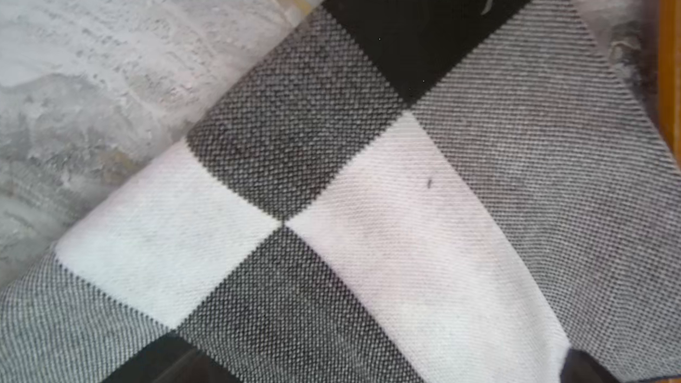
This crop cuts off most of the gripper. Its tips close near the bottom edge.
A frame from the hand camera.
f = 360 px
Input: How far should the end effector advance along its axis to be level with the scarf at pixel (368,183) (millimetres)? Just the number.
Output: 86
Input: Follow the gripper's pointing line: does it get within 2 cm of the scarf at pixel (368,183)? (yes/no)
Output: Yes.
